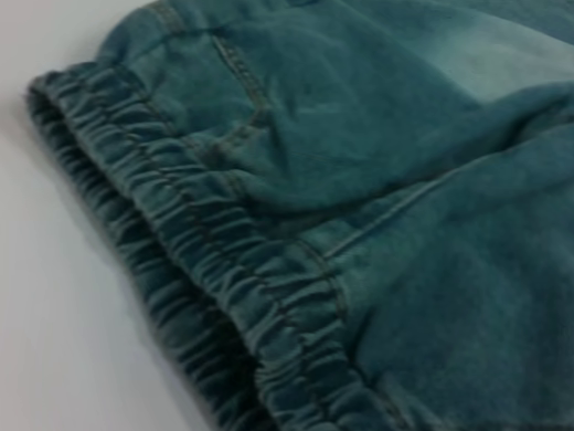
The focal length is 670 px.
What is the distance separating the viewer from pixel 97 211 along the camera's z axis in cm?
25.8

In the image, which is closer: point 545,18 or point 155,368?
point 155,368

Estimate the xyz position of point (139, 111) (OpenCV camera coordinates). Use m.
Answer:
(-0.064, -0.045, 0.288)

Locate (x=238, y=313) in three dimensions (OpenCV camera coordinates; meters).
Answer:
(-0.017, 0.035, 0.238)

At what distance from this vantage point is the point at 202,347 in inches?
9.25

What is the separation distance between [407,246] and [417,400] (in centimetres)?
6.9

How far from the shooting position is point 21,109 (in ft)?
0.924

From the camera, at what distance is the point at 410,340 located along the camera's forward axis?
0.269 meters

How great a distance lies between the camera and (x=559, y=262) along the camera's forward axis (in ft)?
1.073

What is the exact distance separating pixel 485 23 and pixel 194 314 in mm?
344

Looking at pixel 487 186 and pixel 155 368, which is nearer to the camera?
pixel 155 368

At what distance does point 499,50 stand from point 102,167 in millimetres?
311

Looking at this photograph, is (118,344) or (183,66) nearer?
(118,344)

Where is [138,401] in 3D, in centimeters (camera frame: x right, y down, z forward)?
(-4.8, 6.0, 21.8)

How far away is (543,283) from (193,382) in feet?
0.574

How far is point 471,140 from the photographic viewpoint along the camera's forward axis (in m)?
0.360

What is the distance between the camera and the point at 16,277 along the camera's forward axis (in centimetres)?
23.0

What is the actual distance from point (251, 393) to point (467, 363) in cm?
9.3

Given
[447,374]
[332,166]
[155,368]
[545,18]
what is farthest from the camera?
[545,18]

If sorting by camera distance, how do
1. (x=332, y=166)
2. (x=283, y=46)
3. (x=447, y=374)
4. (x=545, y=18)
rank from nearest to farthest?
(x=447, y=374)
(x=332, y=166)
(x=283, y=46)
(x=545, y=18)

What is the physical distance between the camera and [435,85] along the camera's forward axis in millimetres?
393

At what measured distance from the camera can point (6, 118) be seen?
0.904 feet

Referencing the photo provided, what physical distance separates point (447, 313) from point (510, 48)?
0.260m
